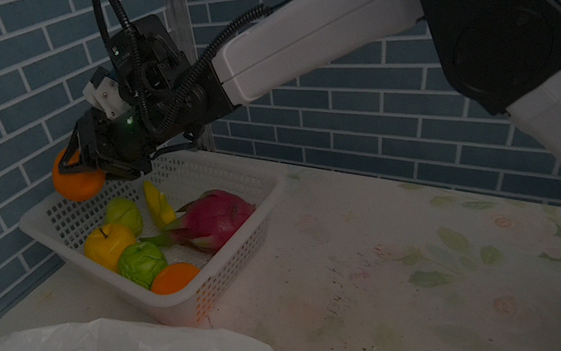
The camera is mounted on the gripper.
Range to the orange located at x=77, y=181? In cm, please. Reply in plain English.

The camera is 44.8cm from the orange located at x=77, y=181.

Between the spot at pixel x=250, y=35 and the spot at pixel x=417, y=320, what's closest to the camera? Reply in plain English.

It looks like the spot at pixel x=250, y=35 is nearer.

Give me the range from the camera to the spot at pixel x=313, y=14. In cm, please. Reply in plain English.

The spot at pixel x=313, y=14 sits about 28.1cm away.

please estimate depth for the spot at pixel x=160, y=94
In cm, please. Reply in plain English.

It's about 36.1cm away.

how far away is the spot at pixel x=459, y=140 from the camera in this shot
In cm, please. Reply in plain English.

Its depth is about 69.4cm.

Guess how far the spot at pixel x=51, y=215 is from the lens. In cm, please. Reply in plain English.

Its depth is about 54.9cm.

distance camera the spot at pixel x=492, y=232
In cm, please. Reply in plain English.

Somewhere near 58.2cm.

